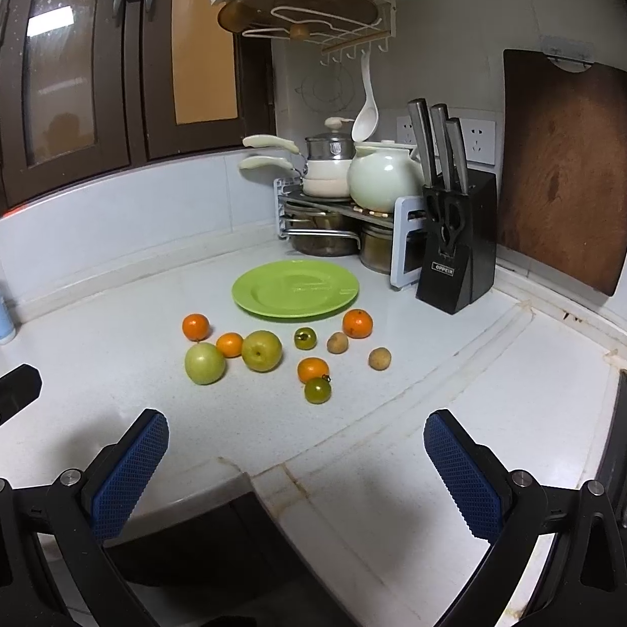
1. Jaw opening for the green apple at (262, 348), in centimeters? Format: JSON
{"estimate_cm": 4.7}
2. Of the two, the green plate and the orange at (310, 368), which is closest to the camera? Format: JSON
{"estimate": "orange"}
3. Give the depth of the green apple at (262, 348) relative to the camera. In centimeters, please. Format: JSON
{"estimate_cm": 35.8}
